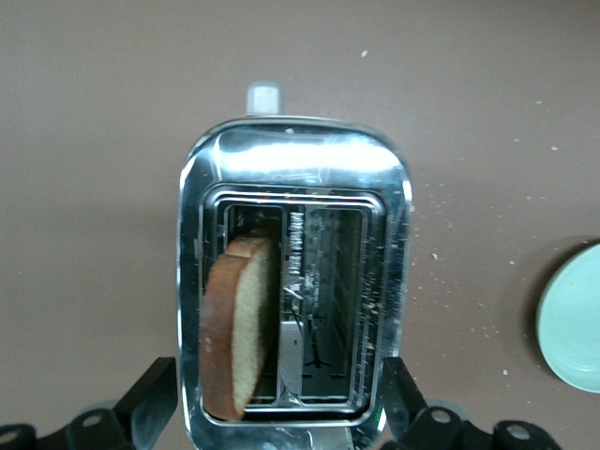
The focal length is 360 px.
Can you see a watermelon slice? No
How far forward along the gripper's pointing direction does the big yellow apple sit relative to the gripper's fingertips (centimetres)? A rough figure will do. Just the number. Can't see any big yellow apple
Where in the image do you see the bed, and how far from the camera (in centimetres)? Not found
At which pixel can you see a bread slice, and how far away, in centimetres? (240,329), 21 cm
